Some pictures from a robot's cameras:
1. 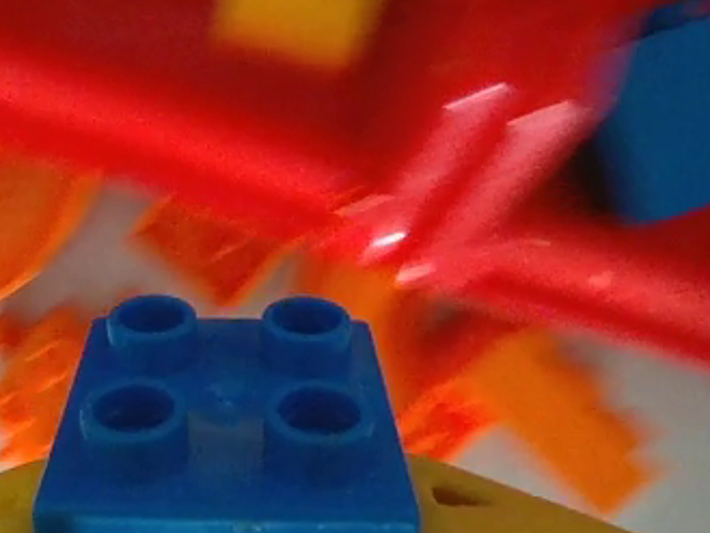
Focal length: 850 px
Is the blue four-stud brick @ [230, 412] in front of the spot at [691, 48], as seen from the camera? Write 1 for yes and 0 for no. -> 1
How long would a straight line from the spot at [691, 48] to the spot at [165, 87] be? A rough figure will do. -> About 11 cm, straight-line.
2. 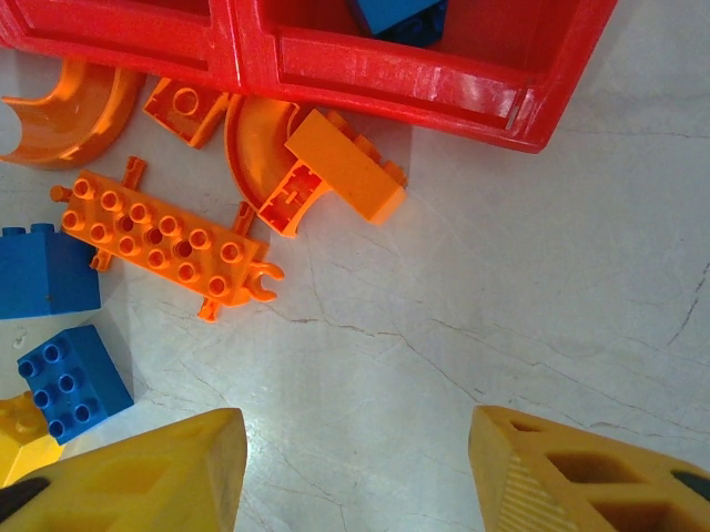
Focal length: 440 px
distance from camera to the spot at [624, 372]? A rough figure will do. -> Roughly 18 cm from the viewpoint.
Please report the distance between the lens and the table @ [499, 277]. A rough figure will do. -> It's roughly 19 cm from the lens.
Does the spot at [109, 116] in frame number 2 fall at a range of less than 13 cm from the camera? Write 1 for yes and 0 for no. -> 0
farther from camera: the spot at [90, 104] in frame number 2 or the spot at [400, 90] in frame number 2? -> I think the spot at [90, 104] in frame number 2.
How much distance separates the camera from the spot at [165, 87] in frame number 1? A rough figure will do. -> About 17 cm.
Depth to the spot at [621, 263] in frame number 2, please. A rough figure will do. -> Estimated at 18 cm.
